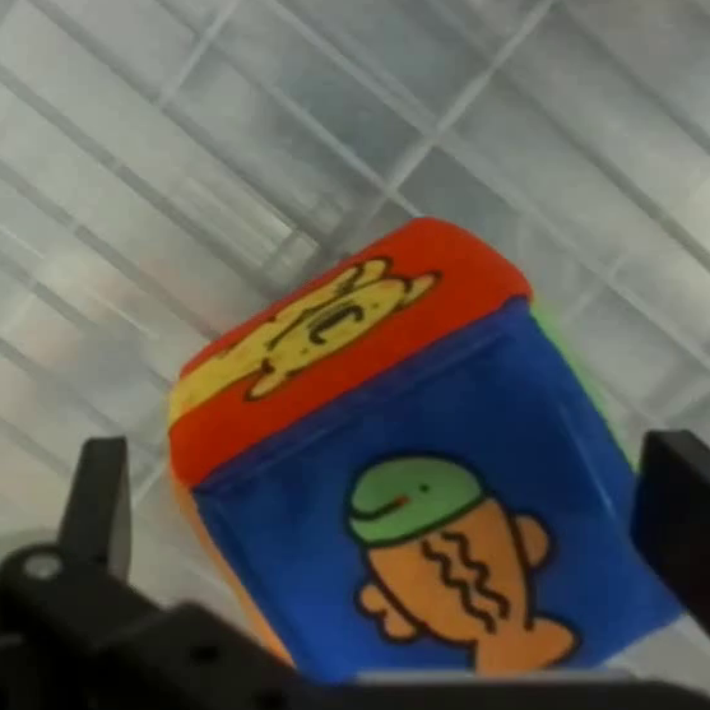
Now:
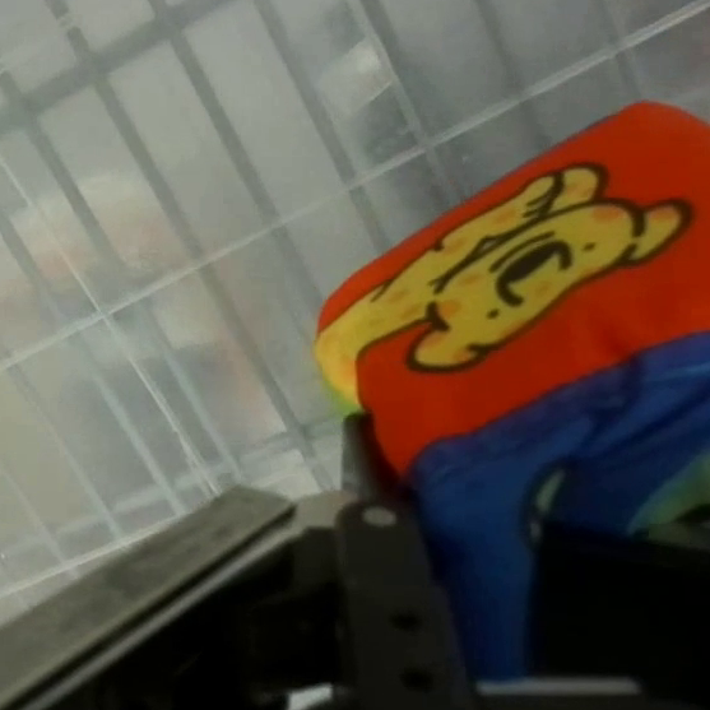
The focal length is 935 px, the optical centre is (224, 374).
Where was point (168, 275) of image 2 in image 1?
[105, 203]
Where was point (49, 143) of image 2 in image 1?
out of view
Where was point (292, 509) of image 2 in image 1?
on the gripper
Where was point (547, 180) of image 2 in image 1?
moved
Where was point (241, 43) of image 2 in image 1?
out of view
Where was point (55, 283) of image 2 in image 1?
[12, 254]
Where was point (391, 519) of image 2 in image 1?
on the gripper
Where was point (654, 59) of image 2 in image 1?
out of view
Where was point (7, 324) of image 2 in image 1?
out of view
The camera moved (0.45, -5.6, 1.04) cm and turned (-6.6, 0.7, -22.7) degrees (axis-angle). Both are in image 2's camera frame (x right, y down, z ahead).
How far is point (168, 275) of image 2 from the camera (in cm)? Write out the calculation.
Match in image 1: (105, 203)
Lens distortion: small
Corrected for the turn = (105, 203) rotated by (6.6, -0.7, 22.7) degrees = (189, 55)
Shift in y = 55 - 275 = -220 px
Pixels from centre = 55 - 374 = -319 px
Depth = (focal length * move down - pixels from centre * move ahead) / shift = (935 * (-5.6) - (-319) * 1.04) / (-220) = (-5236 - (-331.76)) / (-220) = -4904.24 / (-220) = 22.3 cm
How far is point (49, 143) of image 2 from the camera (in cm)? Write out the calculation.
Match in image 1: out of view, so can't triangulate
Depth by eye ≈ 21.2 cm
